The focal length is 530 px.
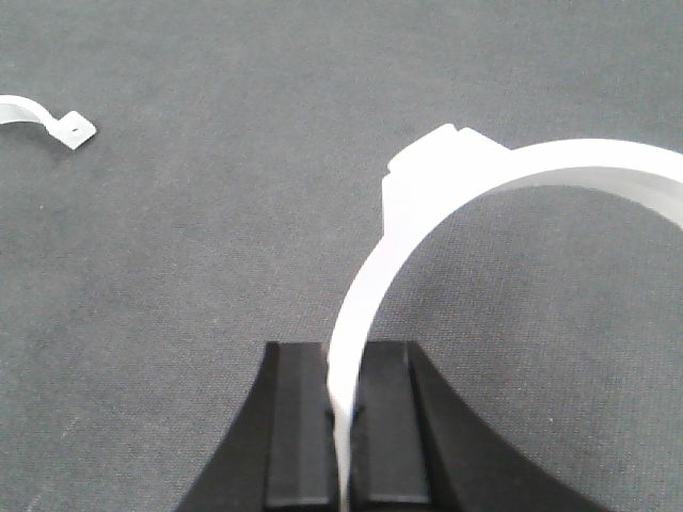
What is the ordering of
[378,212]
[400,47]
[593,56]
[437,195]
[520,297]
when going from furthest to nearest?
[400,47] > [593,56] > [378,212] > [520,297] > [437,195]

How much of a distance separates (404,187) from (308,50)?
1.140 ft

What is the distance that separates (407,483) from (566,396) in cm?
24.4

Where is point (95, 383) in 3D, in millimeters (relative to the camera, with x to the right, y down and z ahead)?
(-156, 91, 337)

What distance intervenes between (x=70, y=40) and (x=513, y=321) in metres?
0.471

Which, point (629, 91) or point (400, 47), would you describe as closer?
point (629, 91)

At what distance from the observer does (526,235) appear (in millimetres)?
339

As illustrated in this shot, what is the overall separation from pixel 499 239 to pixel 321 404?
26.8 cm

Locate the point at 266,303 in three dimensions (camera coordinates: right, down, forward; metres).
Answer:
(-0.049, 0.042, 0.345)

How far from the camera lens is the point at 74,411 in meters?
0.330

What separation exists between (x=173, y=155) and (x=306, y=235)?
0.135 meters

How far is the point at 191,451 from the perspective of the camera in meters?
0.308

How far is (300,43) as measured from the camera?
0.454m

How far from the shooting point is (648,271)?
316 millimetres

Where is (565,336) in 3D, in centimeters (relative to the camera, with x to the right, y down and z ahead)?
(12.8, 5.6, 30.6)

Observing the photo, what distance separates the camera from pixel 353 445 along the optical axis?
0.089 m

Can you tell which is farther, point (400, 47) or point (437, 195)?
point (400, 47)

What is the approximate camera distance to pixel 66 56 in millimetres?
495

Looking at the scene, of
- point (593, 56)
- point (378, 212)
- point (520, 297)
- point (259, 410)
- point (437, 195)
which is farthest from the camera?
point (593, 56)

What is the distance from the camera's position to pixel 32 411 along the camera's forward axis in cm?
33.4

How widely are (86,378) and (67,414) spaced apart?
23 millimetres

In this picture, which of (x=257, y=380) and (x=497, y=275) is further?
(x=497, y=275)

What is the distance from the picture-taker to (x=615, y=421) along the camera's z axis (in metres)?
0.281
